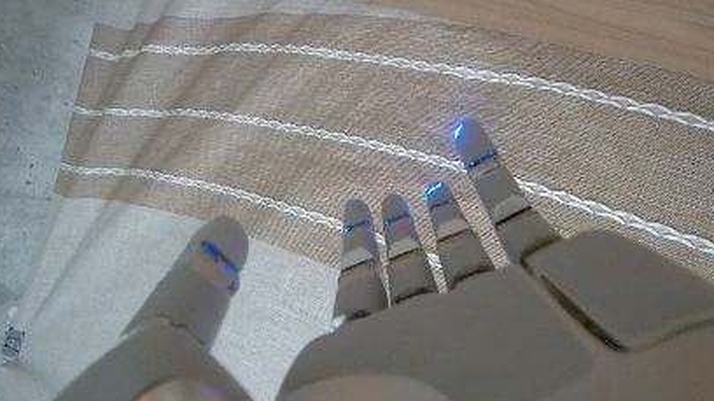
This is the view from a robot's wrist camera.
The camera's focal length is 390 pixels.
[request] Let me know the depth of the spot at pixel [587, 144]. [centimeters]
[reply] About 38.3 centimetres.
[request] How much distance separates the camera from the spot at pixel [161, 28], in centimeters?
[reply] About 69.7 centimetres.
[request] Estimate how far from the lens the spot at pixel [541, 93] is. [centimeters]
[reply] About 41.3 centimetres.
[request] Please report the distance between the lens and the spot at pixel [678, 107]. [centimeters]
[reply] About 35.1 centimetres.
